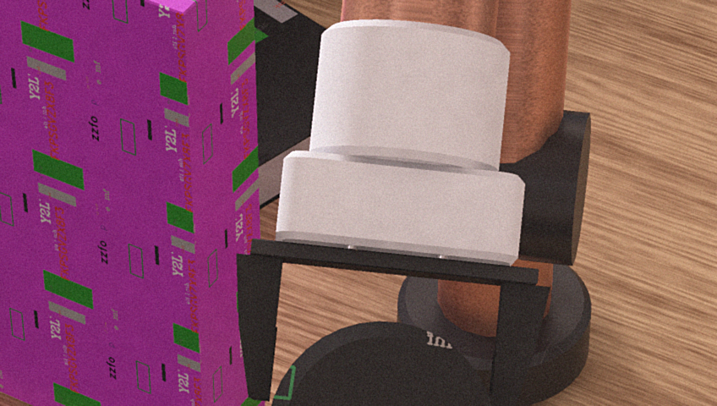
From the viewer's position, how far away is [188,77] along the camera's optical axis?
1.365m

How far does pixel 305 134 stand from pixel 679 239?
0.701 feet

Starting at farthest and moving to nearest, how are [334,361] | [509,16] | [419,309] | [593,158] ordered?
[593,158] → [419,309] → [509,16] → [334,361]

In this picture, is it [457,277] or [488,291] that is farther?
[488,291]

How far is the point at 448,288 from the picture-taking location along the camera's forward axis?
1.553 metres

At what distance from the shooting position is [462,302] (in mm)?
1549

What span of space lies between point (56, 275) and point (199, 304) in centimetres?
8.5

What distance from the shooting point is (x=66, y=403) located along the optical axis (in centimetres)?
155.2

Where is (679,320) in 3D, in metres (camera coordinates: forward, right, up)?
(1.618, 0.170, -0.062)

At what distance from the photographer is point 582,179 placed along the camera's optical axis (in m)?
1.526

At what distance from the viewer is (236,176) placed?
1441 millimetres

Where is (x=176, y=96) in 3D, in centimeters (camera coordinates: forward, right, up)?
(137.3, -8.2, 4.8)

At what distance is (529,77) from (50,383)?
294 millimetres

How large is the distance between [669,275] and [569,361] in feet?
0.364

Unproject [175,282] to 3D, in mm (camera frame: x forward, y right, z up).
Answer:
(1450, -87, -38)

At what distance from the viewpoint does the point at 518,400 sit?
5.113ft

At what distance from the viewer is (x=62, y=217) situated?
1467 mm

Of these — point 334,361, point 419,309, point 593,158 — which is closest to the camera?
point 334,361

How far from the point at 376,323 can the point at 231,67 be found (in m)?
0.333

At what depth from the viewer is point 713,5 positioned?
6.010 ft

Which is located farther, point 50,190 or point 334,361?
point 50,190

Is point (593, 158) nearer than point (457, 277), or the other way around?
point (457, 277)

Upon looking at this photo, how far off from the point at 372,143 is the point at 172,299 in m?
0.357
